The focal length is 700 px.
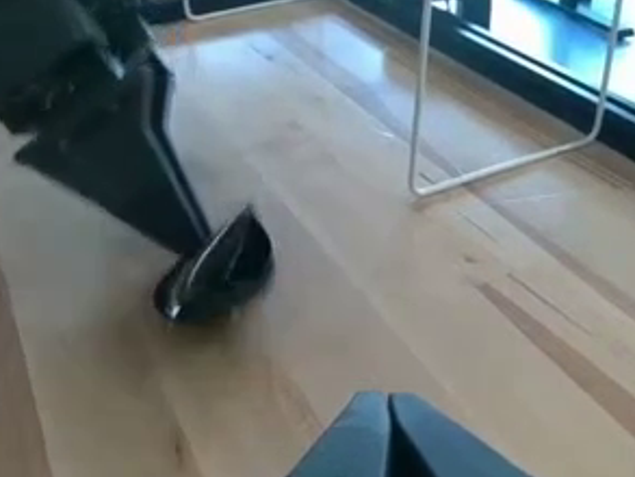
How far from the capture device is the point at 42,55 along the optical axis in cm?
21.4

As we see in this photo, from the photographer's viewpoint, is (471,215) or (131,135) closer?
(131,135)

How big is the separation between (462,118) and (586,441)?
0.248 metres

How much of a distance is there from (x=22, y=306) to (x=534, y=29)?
3.034 m

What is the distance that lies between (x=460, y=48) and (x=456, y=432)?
0.454 metres

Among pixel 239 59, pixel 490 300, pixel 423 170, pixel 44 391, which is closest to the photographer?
pixel 44 391

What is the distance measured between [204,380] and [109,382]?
0.036 metres

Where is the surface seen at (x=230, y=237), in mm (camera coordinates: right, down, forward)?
(-34, 0, 282)

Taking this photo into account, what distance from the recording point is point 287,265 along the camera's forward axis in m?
0.319

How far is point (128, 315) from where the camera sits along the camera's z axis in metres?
0.293

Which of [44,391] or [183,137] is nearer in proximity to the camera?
[44,391]

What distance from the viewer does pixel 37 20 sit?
21.2cm

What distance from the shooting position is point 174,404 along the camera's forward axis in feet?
0.825

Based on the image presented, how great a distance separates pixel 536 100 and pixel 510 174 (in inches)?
3.58

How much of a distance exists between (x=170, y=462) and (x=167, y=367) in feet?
0.150

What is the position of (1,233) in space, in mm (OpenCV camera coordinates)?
(-154, -2, 347)

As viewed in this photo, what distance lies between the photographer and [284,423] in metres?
0.242

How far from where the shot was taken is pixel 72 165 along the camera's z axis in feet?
0.901

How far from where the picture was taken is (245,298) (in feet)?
0.924

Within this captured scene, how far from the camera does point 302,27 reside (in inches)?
22.69

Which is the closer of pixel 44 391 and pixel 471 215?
pixel 44 391

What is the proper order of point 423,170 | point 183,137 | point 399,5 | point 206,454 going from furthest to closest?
point 399,5 > point 183,137 > point 423,170 > point 206,454

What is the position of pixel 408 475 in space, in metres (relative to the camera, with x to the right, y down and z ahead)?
(0.011, 0.029, 0.085)
